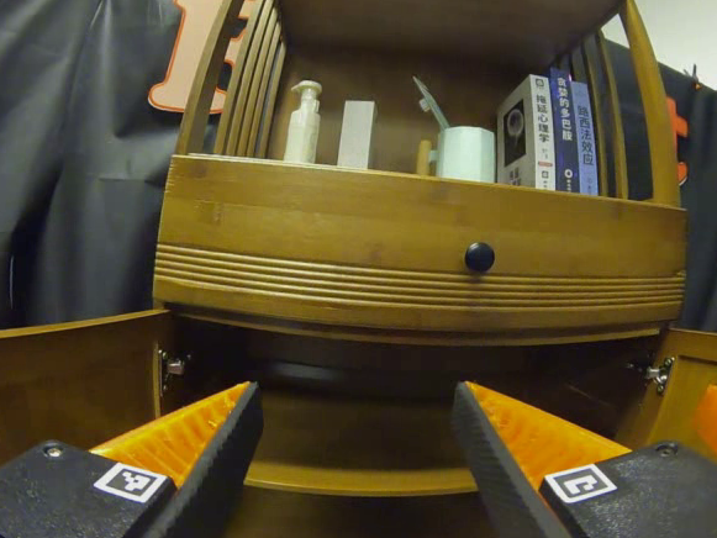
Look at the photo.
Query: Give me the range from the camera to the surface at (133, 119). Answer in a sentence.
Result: Along the camera's viewing axis, the surface at (133, 119) is 668 millimeters out.
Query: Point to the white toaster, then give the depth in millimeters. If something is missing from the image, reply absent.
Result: absent
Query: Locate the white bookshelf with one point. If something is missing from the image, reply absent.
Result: absent
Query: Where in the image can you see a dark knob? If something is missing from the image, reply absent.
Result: (479, 257)
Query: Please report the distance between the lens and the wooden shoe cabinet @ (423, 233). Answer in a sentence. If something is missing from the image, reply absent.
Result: Along the camera's viewing axis, the wooden shoe cabinet @ (423, 233) is 324 millimeters out.
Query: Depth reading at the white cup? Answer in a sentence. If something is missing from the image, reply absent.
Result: The distance between the lens and the white cup is 476 millimeters.
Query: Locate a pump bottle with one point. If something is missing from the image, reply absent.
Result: (304, 124)
